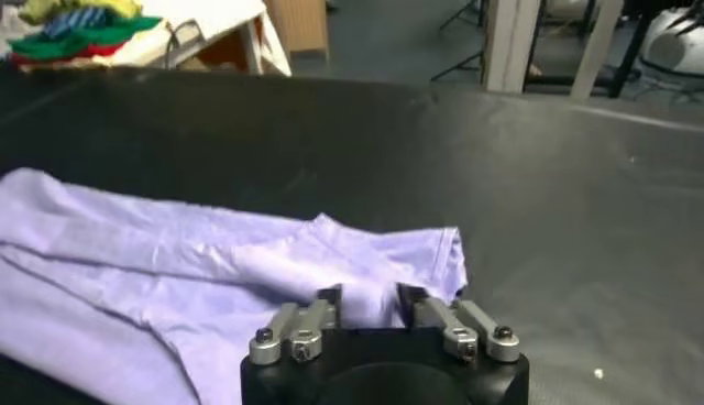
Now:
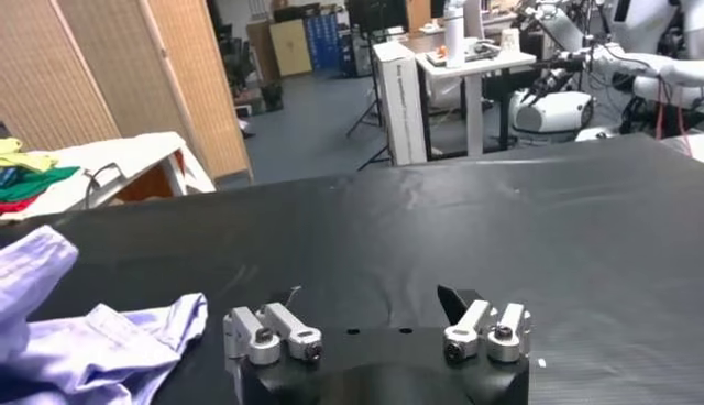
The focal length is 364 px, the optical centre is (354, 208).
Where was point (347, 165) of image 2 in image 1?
[430, 66]
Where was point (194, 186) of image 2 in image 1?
[269, 59]
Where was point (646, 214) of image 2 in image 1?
out of view
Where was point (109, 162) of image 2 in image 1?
[190, 18]
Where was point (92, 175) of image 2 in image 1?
[173, 30]
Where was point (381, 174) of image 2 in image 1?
[471, 99]
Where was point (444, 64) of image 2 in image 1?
out of view
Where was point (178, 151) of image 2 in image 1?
[258, 17]
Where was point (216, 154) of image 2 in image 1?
[295, 25]
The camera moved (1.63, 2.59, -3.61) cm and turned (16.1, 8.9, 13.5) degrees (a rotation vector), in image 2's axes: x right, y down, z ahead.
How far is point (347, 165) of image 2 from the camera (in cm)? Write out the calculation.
Same point in image 1: (430, 66)
Lens distortion: small
Corrected for the turn = (430, 66) rotated by (-16.1, -8.9, -13.5) degrees = (349, 169)
Disparity in y = 169 − 165 = 4 px, too small to triangulate
Estimated depth ≈ 281.5 cm
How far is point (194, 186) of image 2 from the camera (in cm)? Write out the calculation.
Same point in image 1: (269, 59)
Lens distortion: small
Corrected for the turn = (269, 59) rotated by (-16.1, -8.9, -13.5) degrees = (194, 193)
Disparity in y = 193 − 186 = 7 px, too small to triangulate
Estimated depth ≈ 132.6 cm
